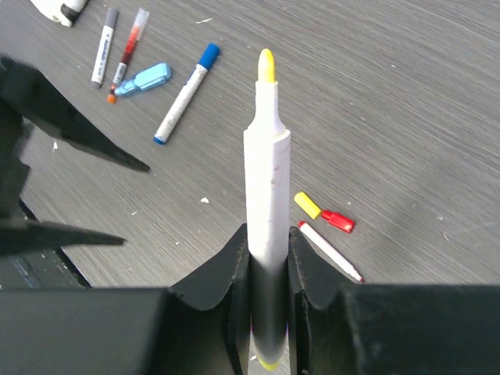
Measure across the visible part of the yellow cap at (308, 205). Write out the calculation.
Actual size ~ 3.3 cm
Endpoints: (297, 194), (318, 215)
Size in pixels = sqrt((318 - 297)**2 + (215 - 194)**2) = 30 px
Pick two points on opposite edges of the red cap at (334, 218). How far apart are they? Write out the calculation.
Actual size ~ 3.4 cm
Endpoints: (322, 212), (352, 227)
Size in pixels = sqrt((352 - 322)**2 + (227 - 212)**2) = 34 px
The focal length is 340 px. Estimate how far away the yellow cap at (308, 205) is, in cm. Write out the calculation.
Distance = focal length * actual size / size in pixels = 340 * 3.3 / 30 = 37.4 cm
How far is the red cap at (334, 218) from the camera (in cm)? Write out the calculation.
Distance = focal length * actual size / size in pixels = 340 * 3.4 / 34 = 34.0 cm
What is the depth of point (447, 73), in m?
0.335
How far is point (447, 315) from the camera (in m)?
0.032
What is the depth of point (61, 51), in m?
0.532
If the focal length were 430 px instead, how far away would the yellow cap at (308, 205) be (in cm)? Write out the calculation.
Distance = focal length * actual size / size in pixels = 430 * 3.3 / 30 = 47.3 cm
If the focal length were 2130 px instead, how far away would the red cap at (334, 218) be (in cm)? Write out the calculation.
Distance = focal length * actual size / size in pixels = 2130 * 3.4 / 34 = 213.0 cm
